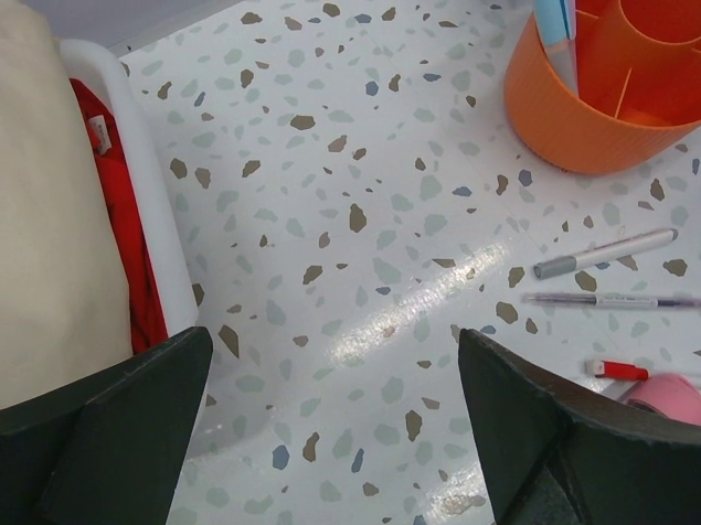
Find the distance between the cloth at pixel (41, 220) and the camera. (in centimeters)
20.8 cm
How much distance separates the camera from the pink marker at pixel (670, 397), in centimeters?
27.3 cm
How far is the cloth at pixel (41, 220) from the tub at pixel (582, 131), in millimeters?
335 mm
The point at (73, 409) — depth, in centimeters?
8.0 cm
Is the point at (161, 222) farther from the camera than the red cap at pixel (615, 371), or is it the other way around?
The red cap at pixel (615, 371)
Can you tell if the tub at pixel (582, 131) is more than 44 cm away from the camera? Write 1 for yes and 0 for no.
0
